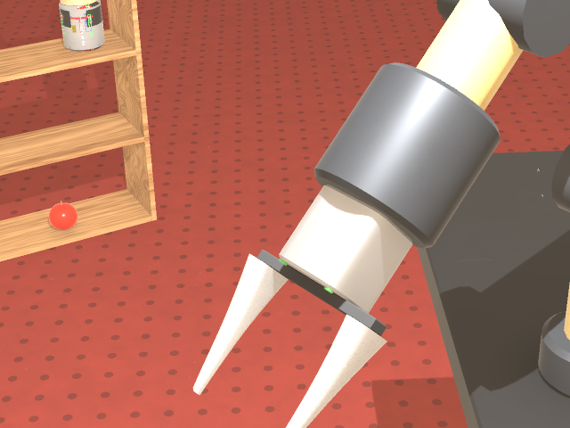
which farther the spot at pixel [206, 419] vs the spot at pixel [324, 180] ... spot at pixel [206, 419]
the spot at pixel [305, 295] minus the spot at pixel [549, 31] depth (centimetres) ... 155.1
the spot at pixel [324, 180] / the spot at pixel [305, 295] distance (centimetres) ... 156.4
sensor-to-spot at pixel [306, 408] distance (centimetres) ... 52.1
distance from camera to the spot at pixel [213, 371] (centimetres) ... 56.5
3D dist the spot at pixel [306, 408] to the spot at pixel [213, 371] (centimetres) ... 6.6
